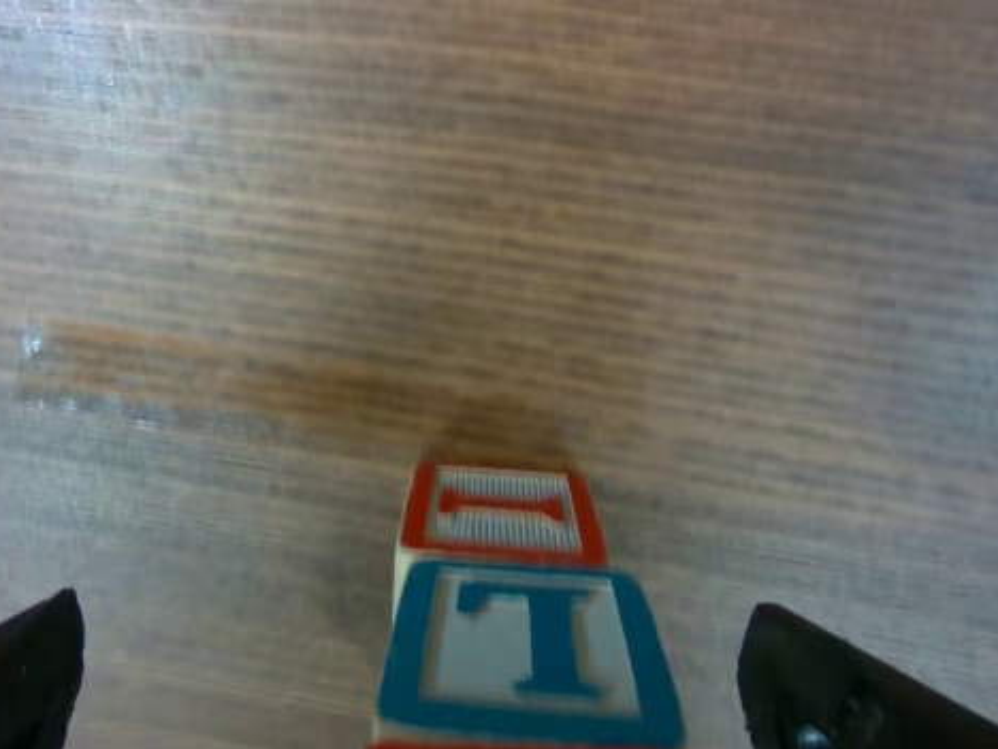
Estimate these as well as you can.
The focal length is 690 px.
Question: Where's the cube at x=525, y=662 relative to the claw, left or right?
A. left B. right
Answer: B

